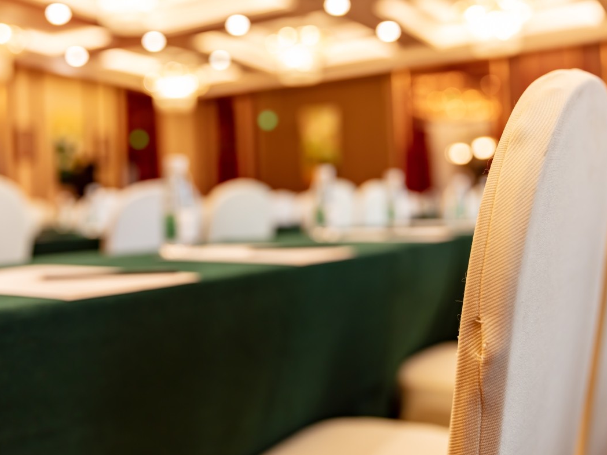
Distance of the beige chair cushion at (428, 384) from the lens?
It's about 1.64 metres away.
